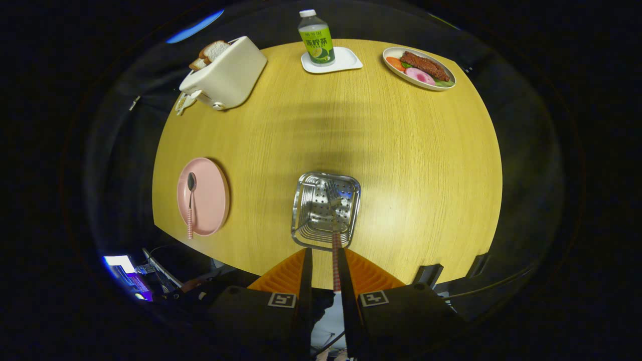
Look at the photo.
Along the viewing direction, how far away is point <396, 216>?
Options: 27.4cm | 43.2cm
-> 27.4cm
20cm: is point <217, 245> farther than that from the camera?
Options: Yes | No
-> Yes
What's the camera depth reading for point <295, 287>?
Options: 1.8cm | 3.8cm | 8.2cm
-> 8.2cm
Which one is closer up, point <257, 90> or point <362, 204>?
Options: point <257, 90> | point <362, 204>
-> point <362, 204>
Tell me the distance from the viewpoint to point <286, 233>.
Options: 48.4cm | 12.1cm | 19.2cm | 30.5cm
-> 30.5cm
